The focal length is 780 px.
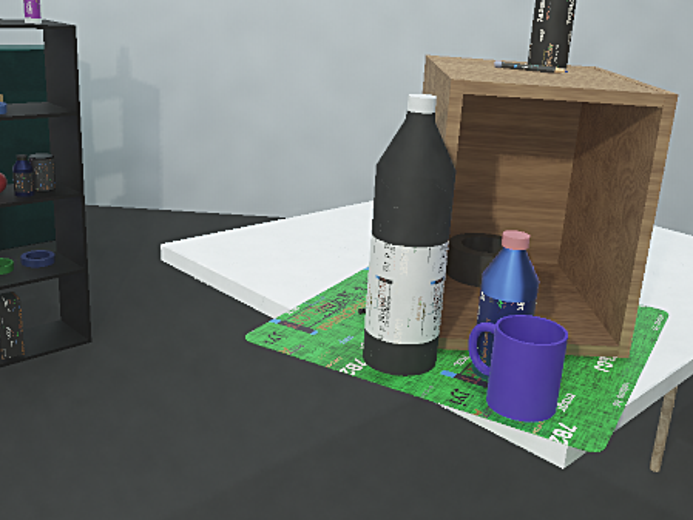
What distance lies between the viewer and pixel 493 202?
47.44 inches

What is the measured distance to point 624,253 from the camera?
0.953 m

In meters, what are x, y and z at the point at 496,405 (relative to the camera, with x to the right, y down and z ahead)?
(0.160, 0.153, 0.820)

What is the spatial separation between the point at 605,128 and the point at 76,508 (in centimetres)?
152.0

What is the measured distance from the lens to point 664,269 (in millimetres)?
1292

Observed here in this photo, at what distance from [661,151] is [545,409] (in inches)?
12.82

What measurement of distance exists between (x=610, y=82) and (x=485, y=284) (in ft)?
0.994

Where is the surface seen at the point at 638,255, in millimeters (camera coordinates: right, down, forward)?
(350, -5, 916)

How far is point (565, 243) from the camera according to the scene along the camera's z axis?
1201 mm

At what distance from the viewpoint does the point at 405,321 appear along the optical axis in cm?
86.5

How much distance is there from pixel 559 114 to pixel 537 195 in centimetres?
12.8

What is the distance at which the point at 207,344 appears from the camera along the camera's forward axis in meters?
2.747

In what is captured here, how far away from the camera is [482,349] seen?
88.3cm

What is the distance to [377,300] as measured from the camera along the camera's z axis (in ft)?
2.863

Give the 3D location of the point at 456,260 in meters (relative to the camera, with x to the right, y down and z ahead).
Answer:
(0.163, 0.000, 1.135)

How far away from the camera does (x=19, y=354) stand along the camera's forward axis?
257.7 cm

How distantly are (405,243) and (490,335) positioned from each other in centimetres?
14.7
